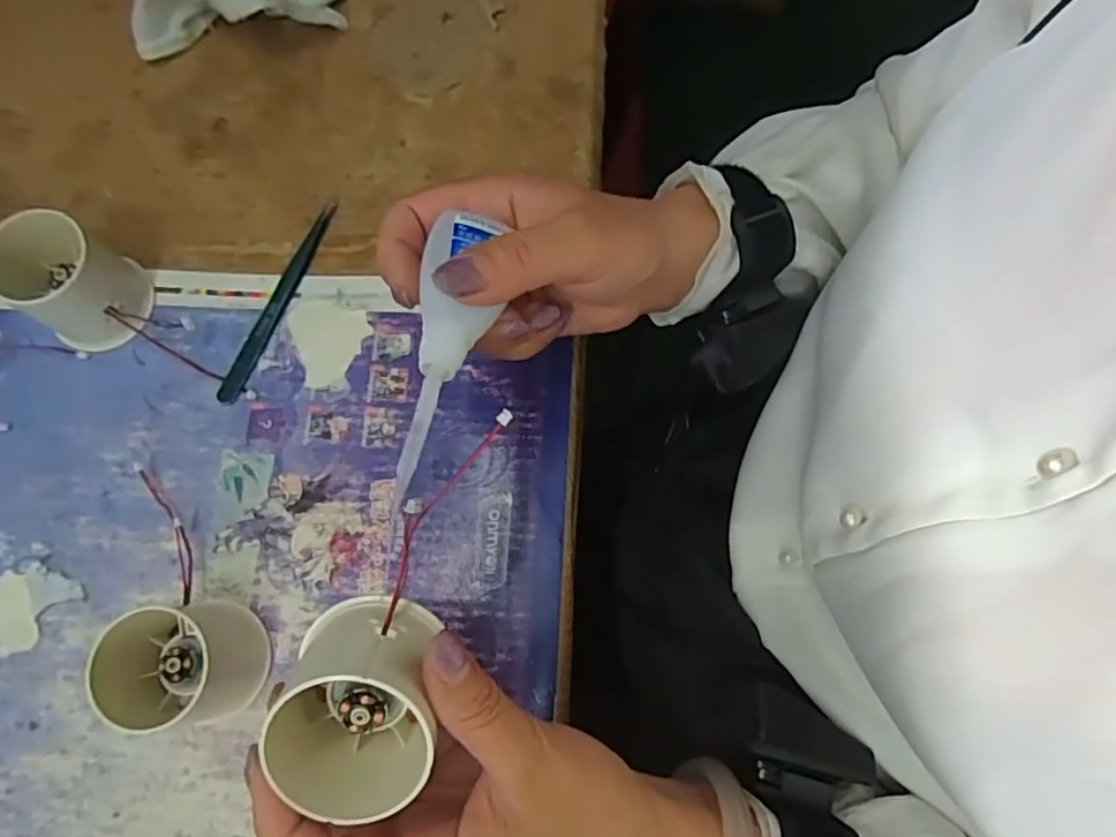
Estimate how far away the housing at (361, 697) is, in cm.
21.6
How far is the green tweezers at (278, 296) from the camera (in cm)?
35.6
